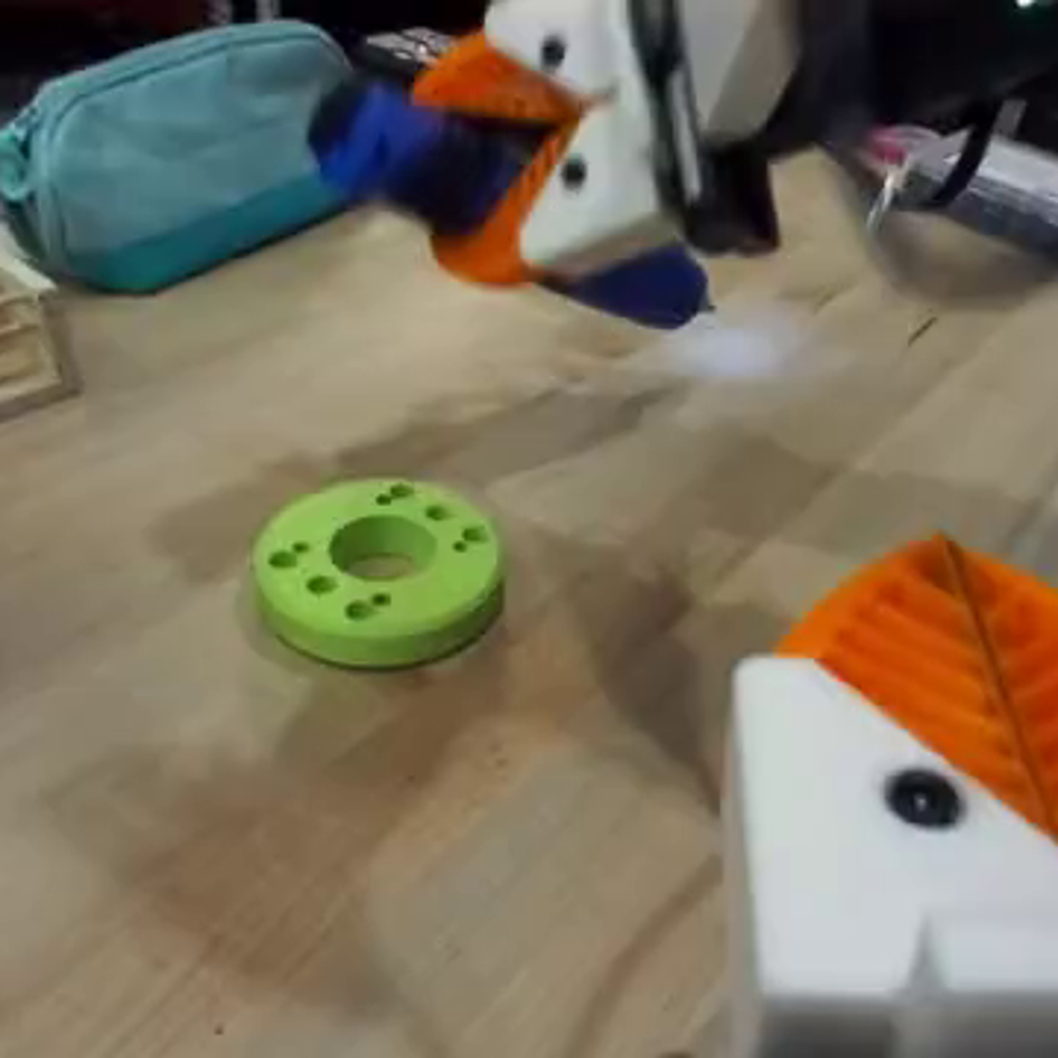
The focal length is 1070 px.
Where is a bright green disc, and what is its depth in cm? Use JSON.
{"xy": [380, 553], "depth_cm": 41.6}
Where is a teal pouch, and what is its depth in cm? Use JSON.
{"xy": [151, 160], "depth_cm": 53.4}
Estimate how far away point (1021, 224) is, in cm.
78.3
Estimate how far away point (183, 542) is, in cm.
40.9
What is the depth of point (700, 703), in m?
0.386
